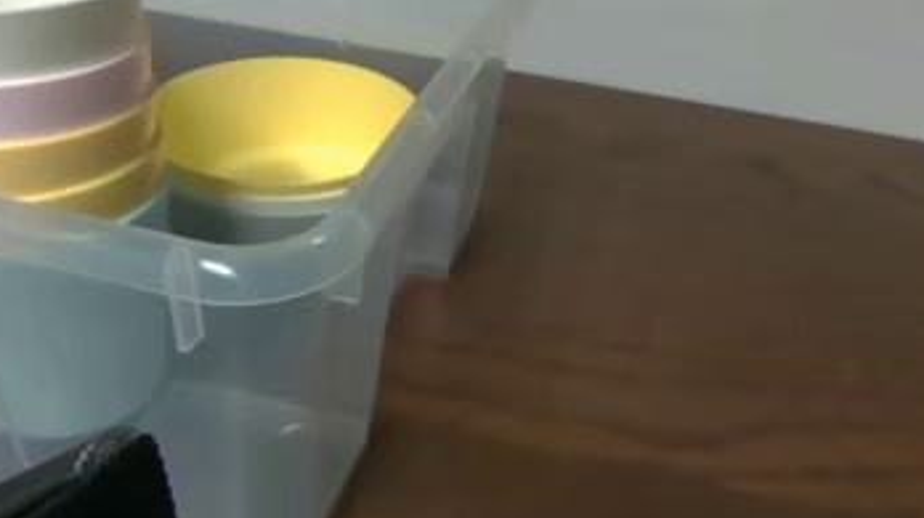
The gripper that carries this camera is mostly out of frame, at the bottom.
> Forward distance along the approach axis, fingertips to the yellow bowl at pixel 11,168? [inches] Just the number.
4.9
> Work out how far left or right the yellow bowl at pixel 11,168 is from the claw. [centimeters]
left 14.0
